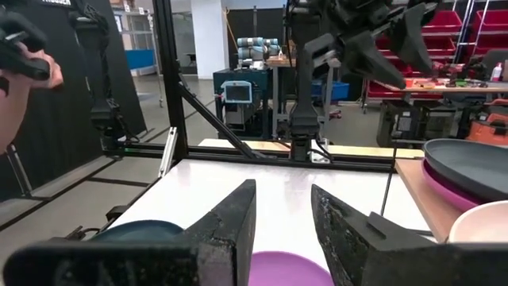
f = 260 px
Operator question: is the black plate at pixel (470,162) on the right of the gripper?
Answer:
yes
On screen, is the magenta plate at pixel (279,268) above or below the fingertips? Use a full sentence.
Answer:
In the camera image, the magenta plate at pixel (279,268) is below the fingertips.
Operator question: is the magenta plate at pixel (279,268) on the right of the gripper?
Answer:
yes
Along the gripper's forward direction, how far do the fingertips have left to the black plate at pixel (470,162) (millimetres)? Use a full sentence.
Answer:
Looking down the gripper's axis, the fingertips are behind the black plate at pixel (470,162) by 214 mm.
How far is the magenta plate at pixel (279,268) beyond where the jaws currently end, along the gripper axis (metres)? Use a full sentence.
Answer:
The gripper's remaining advance to be level with the magenta plate at pixel (279,268) is 0.195 m.
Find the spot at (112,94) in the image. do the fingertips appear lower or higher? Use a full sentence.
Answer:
In the image, the fingertips appear lower than the spot at (112,94).
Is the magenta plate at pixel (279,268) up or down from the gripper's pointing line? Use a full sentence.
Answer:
In the gripper's frame, the vertical direction toward the magenta plate at pixel (279,268) is down.
